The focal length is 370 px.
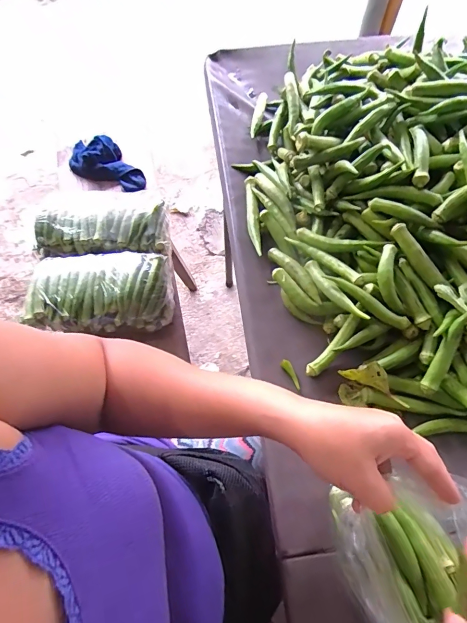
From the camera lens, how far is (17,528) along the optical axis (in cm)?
20.1

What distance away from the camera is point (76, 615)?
0.698 ft

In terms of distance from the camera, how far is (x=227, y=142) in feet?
2.13

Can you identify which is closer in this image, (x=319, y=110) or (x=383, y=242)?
(x=383, y=242)

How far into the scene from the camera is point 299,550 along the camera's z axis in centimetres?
37.8

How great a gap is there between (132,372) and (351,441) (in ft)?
0.67

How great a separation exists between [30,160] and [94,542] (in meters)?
1.72

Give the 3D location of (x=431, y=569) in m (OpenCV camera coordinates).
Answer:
(0.172, 0.224, 0.324)

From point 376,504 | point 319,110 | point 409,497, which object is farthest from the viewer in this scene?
point 319,110

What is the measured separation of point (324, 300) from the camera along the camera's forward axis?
0.48 m

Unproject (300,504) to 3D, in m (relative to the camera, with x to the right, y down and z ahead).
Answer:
(0.070, 0.205, 0.395)

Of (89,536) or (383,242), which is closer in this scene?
(89,536)

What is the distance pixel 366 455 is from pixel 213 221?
1.30 m

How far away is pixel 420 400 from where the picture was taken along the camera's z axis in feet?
1.43

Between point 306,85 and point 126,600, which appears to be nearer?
point 126,600

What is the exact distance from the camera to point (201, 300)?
1.34 metres

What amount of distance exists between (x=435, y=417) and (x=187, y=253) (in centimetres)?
110.7

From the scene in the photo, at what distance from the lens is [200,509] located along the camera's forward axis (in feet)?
1.39

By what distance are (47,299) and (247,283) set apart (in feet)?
1.31

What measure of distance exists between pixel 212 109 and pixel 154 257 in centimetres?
29.9

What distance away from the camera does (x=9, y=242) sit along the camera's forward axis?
4.627 feet

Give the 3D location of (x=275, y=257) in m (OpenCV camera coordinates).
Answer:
(0.059, -0.075, 0.521)

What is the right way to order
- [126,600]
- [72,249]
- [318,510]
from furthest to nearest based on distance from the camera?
[72,249] > [318,510] > [126,600]
